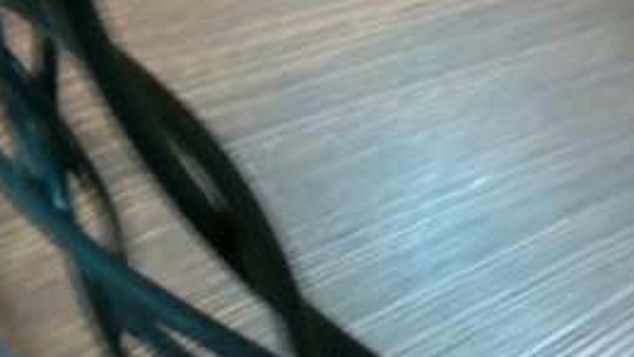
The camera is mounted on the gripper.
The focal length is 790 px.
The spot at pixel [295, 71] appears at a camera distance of 0.25m.
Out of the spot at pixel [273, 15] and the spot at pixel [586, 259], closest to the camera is the spot at pixel [273, 15].
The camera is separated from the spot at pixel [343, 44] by 0.26m.
